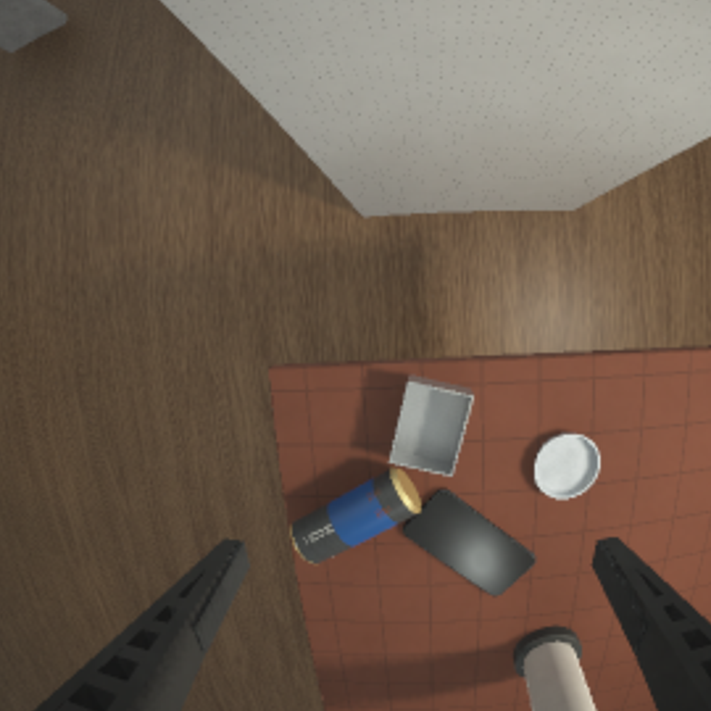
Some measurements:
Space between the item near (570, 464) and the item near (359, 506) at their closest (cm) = 12
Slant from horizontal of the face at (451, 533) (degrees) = 0
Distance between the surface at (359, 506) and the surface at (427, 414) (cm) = 11
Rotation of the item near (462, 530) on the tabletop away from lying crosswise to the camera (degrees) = 39
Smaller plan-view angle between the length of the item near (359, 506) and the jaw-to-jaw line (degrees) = 32
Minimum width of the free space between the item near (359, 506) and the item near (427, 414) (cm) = 1
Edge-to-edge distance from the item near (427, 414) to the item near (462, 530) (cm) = 3
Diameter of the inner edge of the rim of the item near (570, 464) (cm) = 7
